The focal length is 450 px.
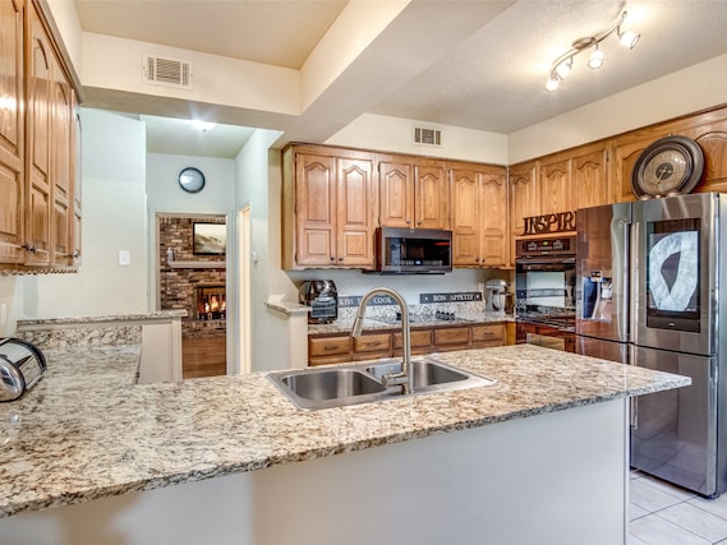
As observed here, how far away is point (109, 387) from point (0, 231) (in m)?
0.71

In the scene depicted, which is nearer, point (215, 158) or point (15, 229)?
point (15, 229)

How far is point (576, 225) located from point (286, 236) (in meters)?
2.21

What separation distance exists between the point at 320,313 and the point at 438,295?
137 centimetres

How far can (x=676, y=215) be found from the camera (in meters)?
2.64

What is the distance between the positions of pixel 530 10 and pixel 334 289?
2.33m

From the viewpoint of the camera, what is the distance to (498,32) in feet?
7.86

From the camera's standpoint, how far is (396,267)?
3.69m

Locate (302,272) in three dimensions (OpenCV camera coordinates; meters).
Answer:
(-0.53, 0.00, 3.85)

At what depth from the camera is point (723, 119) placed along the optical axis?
2.66 metres

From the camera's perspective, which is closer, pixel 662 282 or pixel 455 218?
pixel 662 282

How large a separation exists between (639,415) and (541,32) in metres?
2.40

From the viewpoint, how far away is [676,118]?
2.91m

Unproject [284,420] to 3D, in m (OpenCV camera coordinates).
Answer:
(-0.22, 0.41, 1.25)

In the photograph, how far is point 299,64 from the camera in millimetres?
2645

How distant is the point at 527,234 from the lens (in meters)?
4.00

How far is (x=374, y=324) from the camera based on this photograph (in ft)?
11.6

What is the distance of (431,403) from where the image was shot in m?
1.39

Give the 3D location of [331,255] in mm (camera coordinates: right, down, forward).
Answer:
(-254, -132, 3565)

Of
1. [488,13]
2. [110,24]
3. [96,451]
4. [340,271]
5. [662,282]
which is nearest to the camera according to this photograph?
[96,451]

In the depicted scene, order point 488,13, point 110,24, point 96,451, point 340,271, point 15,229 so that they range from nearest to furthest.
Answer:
point 96,451
point 15,229
point 488,13
point 110,24
point 340,271

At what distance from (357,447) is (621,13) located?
2394 millimetres

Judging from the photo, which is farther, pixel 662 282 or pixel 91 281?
pixel 91 281
